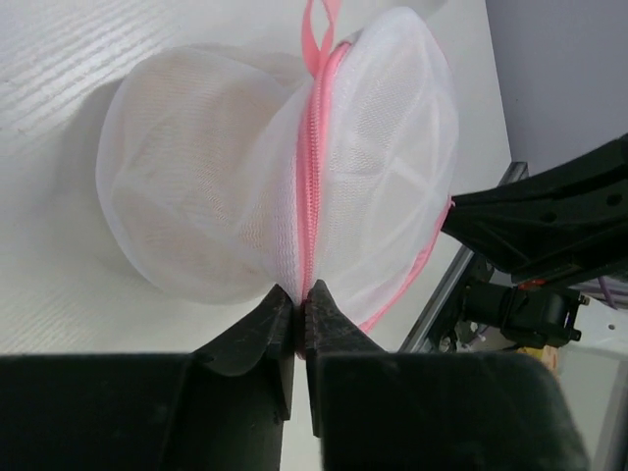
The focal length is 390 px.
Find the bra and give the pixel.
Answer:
(185, 196)

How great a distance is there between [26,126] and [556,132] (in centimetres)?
71.6

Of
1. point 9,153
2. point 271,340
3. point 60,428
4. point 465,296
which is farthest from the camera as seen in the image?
point 465,296

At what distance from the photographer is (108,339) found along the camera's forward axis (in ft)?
0.764

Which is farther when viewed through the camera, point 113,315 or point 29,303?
point 113,315

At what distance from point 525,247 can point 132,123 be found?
0.854ft

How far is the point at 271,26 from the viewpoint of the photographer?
11.20 inches

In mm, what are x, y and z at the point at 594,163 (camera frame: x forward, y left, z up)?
(224, -163, 46)

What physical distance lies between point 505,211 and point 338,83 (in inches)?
6.47

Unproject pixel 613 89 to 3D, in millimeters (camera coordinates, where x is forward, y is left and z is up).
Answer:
(551, -431, 219)

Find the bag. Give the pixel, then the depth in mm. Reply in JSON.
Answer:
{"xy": [392, 168], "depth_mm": 171}

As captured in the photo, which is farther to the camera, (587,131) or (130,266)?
(587,131)

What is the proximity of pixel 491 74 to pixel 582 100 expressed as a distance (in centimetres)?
15.4

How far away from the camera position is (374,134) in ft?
0.520

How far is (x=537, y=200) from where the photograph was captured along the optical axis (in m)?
0.239

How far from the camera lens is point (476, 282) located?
57.4 centimetres

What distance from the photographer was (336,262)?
156 mm

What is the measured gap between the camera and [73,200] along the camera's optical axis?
0.209 m

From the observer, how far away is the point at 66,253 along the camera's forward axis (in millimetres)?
211
